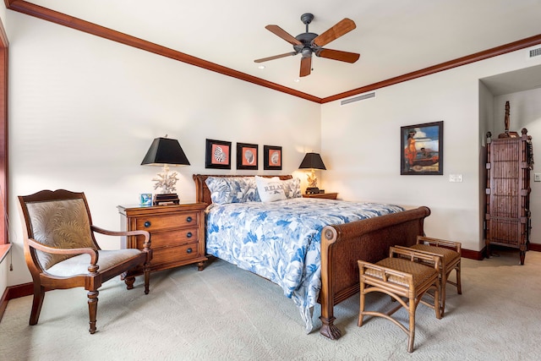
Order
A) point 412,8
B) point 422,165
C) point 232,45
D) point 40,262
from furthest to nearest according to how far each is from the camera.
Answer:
point 422,165 → point 232,45 → point 412,8 → point 40,262

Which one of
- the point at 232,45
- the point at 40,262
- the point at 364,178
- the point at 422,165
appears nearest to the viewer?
the point at 40,262

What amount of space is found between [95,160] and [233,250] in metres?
1.92

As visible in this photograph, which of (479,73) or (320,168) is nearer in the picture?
(479,73)

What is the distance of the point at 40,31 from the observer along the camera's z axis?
283cm

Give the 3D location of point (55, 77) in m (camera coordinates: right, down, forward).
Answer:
(-2.31, -1.11, 2.91)

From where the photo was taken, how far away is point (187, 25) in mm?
3104

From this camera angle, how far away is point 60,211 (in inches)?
98.6

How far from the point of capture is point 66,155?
296cm

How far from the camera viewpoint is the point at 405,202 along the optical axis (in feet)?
15.2

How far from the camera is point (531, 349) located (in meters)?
1.87

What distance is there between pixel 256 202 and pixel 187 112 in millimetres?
1648

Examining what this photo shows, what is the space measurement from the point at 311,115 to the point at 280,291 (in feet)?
12.8

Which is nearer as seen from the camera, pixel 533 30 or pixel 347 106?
pixel 533 30

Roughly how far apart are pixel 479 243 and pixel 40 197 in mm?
5357

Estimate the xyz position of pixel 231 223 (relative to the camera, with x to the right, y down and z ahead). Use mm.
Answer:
(-449, 493, 3096)

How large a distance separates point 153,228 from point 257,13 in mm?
2588

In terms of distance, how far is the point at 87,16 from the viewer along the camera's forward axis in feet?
9.64

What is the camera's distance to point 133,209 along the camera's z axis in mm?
2830

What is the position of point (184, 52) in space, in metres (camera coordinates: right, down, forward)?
(-1.20, -1.78, 3.77)

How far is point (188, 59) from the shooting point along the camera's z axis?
3865 mm

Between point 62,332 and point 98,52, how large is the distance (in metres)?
2.91

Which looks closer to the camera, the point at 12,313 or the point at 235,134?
the point at 12,313
